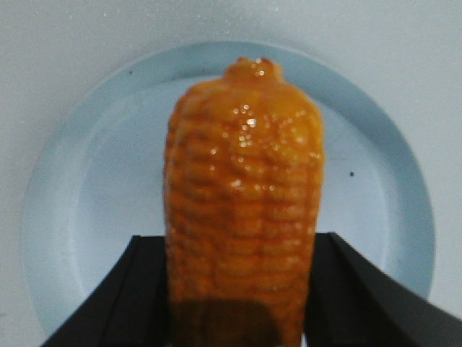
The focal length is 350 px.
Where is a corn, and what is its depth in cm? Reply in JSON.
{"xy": [244, 153], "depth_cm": 7.9}
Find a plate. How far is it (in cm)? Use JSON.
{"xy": [94, 196], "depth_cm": 17.1}
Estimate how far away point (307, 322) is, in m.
0.092
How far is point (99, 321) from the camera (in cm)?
7.4
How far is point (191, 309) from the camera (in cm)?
8.6
